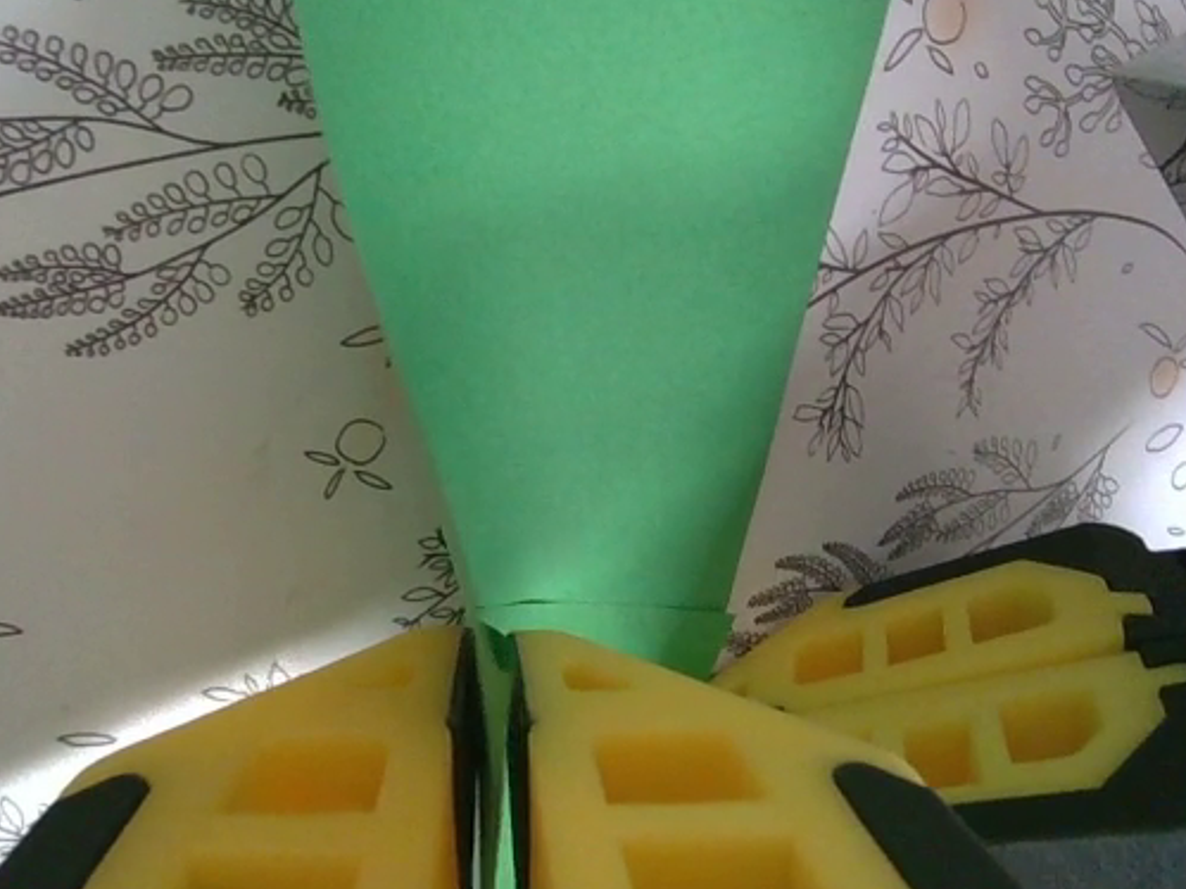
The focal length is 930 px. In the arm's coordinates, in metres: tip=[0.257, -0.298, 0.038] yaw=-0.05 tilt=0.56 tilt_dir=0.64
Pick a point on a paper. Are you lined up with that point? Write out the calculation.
Paper: pixel (590, 55)
Spot straight below the gripper: (408, 592)
Gap right in the image ≈ 0.023 m
Gap up in the image ≈ 0.065 m
Image right, in the arm's axes = (cos(yaw), sin(yaw)) = (cos(-0.05), sin(-0.05)) = (0.999, -0.050)
Image up, in the arm's axes = (-sin(yaw), cos(yaw)) = (0.050, 0.999)
Move = gap right × image right + gap up × image up = 0.023 × (0.999, -0.050) + 0.065 × (0.050, 0.999) = (0.026, 0.064) m
Goal = tip + move = (0.257, -0.298) + (0.026, 0.064) = (0.283, -0.234) m
Distance to move = √(0.026² + 0.064²) = 0.069 m
Lined up (within 0.02 m)? 0.069 ≥ 0.02, so no
